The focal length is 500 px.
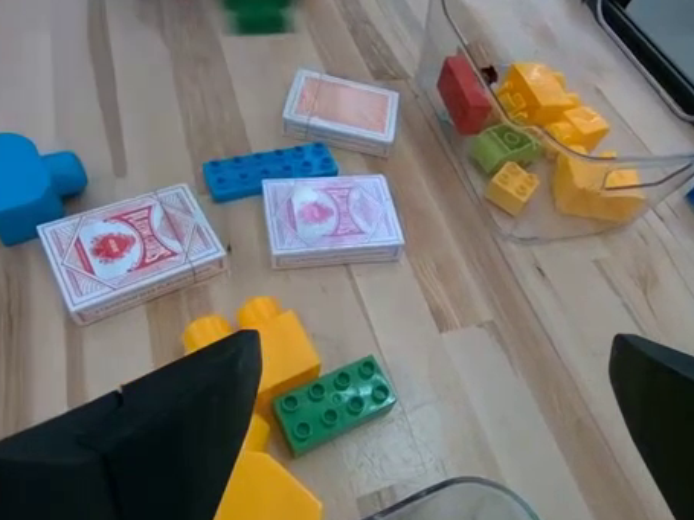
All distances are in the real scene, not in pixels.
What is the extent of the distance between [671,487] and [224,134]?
0.39 meters

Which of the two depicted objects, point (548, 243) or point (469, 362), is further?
point (548, 243)

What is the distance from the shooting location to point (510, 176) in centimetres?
36.3

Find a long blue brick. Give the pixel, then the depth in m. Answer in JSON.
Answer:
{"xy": [273, 171], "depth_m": 0.378}

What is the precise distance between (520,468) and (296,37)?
16.89 inches

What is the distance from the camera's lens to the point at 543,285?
0.37 meters

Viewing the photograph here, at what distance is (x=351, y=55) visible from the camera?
19.36 inches

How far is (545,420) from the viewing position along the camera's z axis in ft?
1.01

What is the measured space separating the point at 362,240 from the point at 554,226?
0.525 feet

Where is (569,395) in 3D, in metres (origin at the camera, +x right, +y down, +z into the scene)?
(0.150, 0.091, 0.321)

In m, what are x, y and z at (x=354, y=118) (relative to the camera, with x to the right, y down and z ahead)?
(0.007, -0.117, 0.414)

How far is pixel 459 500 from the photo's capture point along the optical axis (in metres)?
0.28

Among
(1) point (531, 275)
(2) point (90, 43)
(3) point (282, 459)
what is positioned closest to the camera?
(3) point (282, 459)

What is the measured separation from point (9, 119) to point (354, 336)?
297 mm

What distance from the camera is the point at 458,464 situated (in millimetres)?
287

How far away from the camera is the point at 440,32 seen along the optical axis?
16.79 inches

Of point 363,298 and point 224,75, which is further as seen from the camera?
point 224,75

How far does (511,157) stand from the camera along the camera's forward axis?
0.35 metres
